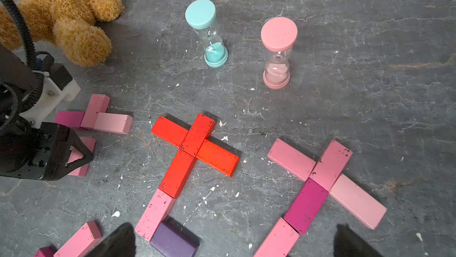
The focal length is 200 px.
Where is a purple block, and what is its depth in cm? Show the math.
Position in the image: (302, 212)
Edge pixels: (293, 227), (319, 185)
Size in pixels = √((319 - 293)² + (227 - 185)²) = 49 px
Physical size ≈ 6.0 cm
Distance from the camera = focal length · physical size / size in pixels = 200 · 6.0 / 49 = 24.5 cm
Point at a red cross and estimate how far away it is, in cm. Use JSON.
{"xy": [196, 149], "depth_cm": 30.2}
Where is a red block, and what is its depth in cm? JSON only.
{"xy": [174, 180], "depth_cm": 29.3}
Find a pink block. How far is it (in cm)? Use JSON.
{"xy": [87, 237], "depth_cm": 28.8}
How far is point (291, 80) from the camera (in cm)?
33.0
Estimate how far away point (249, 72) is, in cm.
34.9
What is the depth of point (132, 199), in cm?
30.9
